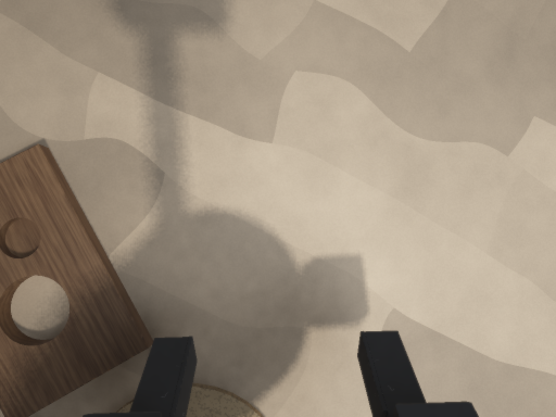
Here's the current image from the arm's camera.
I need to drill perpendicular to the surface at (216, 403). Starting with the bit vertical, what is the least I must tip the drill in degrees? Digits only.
0
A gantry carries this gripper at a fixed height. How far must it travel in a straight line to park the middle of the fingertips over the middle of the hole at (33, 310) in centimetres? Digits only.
10.9
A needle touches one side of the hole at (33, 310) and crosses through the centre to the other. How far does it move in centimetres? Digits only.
3.1
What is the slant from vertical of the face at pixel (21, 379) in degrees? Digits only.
90
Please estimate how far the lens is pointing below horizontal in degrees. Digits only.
85
